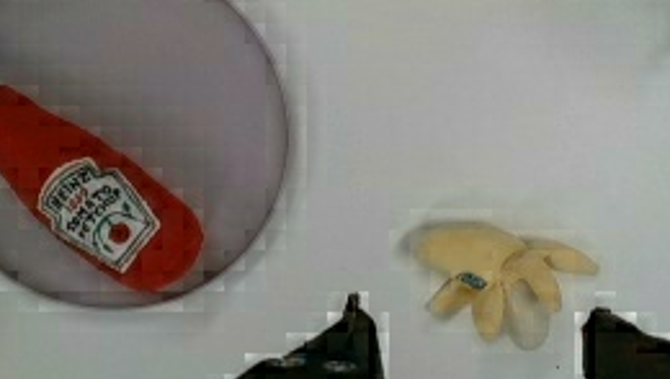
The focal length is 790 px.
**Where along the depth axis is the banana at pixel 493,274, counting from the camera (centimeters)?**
55.2cm

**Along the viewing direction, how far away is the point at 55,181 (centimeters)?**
48.2cm

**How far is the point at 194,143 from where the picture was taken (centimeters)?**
54.7cm

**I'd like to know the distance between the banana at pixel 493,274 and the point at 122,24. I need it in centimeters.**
30.8cm

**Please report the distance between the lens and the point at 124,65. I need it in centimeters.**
54.6cm

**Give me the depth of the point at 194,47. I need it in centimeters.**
54.9cm

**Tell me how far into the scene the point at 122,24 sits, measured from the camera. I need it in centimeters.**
54.6cm

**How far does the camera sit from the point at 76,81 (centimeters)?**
54.4cm

